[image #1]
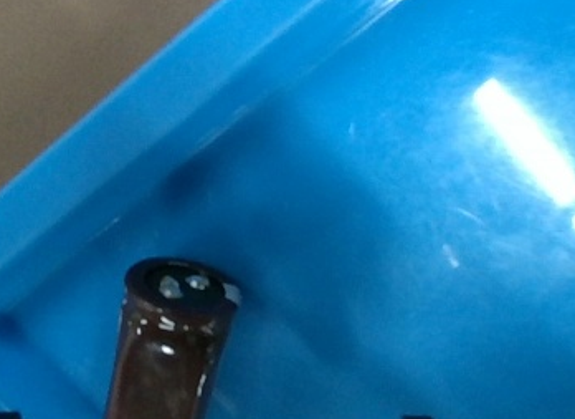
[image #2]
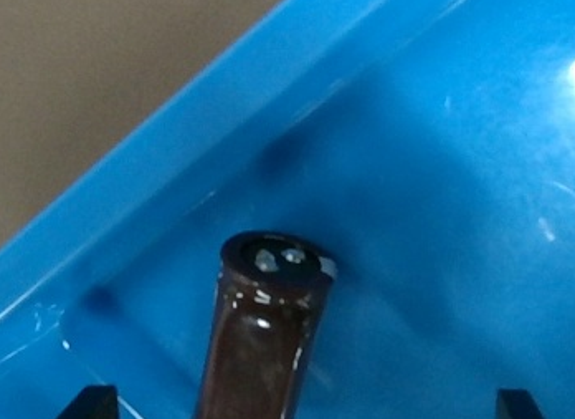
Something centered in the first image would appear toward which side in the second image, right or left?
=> right
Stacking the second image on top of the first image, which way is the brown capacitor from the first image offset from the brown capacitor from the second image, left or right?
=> left
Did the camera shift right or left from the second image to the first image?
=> right
